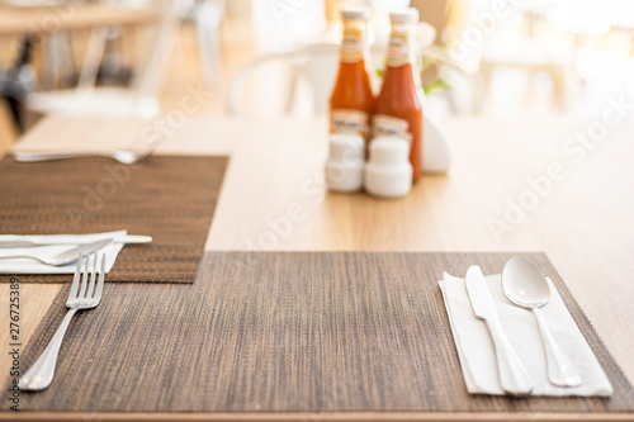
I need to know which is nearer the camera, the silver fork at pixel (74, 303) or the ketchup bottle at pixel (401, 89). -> the silver fork
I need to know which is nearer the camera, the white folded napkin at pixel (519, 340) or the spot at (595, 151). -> the white folded napkin at pixel (519, 340)
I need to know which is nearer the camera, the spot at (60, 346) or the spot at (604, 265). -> the spot at (60, 346)
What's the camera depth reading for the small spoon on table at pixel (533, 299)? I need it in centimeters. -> 84.7 centimeters
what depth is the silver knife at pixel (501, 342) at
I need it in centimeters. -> 78.2 centimeters
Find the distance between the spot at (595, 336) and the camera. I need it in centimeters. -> 80.4 centimeters
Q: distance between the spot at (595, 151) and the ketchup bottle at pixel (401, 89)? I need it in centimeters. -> 32.2 centimeters
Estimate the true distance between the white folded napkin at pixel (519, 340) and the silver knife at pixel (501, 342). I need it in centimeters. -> 2.1 centimeters
